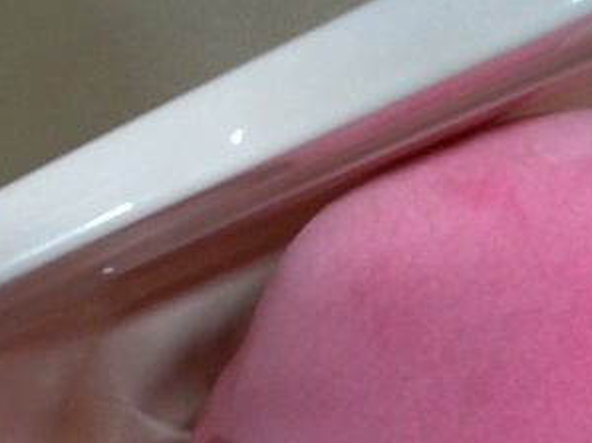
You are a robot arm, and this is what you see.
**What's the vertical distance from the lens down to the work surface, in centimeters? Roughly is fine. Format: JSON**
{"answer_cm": 23}

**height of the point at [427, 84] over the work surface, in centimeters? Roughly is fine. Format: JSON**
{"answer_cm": 14}

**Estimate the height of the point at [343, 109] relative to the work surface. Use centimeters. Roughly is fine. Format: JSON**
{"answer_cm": 14}

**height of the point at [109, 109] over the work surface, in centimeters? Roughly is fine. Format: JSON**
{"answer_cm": 0}

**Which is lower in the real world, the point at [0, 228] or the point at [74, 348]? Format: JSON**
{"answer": "point at [74, 348]"}

